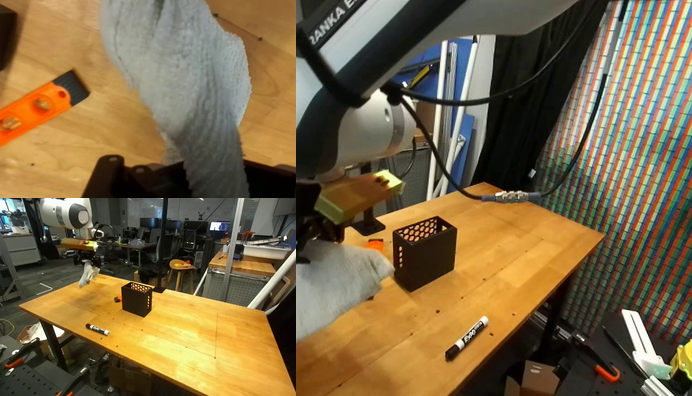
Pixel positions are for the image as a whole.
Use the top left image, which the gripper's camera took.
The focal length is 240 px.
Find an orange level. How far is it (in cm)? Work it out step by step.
Pixel: (24, 113)
Edge pixels: (8, 105), (24, 133)
Apparent span = √((24 - 8)² + (133 - 105)²) = 32 px
True span ≈ 4.3 cm
Distance = focal length × true span / apparent span = 240 × 4.3 / 32 = 32.2 cm
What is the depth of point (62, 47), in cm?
29.8
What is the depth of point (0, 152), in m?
0.356
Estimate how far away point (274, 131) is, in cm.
38.0
